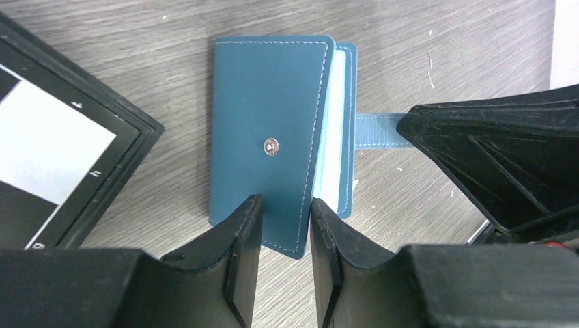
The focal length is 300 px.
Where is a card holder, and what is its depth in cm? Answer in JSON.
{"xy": [284, 76], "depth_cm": 14.0}
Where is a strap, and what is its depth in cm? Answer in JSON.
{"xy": [377, 134], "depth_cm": 17.1}
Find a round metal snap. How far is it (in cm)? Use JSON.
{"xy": [270, 146], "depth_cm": 14.7}
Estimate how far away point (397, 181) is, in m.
0.293
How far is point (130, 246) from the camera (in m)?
0.158
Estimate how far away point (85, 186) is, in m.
0.125
